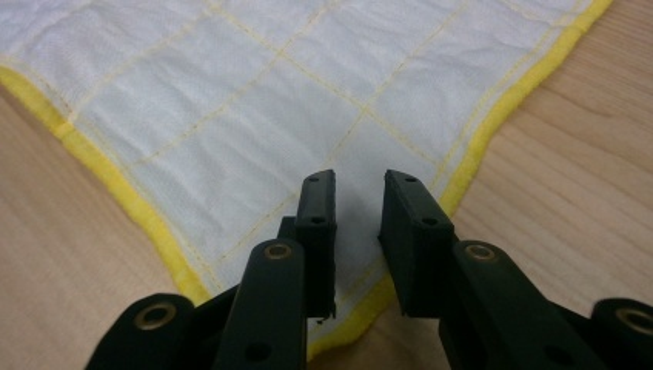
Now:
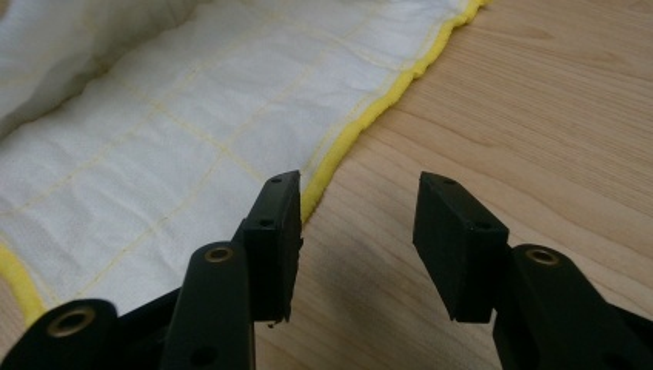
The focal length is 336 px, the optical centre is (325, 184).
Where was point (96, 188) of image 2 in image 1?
[226, 142]
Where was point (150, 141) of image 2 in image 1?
[278, 92]
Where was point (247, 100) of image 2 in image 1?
[383, 53]
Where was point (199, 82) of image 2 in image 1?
[325, 27]
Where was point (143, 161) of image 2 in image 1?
[274, 115]
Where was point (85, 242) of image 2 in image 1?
[223, 202]
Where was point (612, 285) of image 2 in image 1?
out of view
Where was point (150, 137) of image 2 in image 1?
[277, 89]
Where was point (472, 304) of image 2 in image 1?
on the gripper
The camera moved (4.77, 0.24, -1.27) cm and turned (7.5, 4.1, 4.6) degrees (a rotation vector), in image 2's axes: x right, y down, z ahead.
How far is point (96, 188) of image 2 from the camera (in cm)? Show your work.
Same point in image 1: (226, 142)
Lens distortion: small
Without the rotation = (226, 142) rotated by (-7.5, -4.1, -4.6) degrees = (199, 195)
Disparity in x = 199 - 96 = 103 px
Pixels from centre = 199 - 325 = -126 px
Depth = (focal length * move right - pixels from centre * move ahead) / disparity = (336 * 4.77 - (-126) * (-1.27)) / 103 = (1602.72 - 160.02) / 103 = 1442.7 / 103 = 14.0 cm
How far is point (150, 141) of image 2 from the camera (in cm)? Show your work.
Same point in image 1: (278, 92)
Lens distortion: small
Without the rotation = (278, 92) rotated by (-7.5, -4.1, -4.6) degrees = (249, 142)
Disparity in x = 249 - 150 = 99 px
Pixels from centre = 249 - 325 = -76 px
Depth = (focal length * move right - pixels from centre * move ahead) / disparity = (336 * 4.77 - (-76) * (-1.27)) / 99 = (1602.72 - 96.52) / 99 = 1506.2 / 99 = 15.2 cm
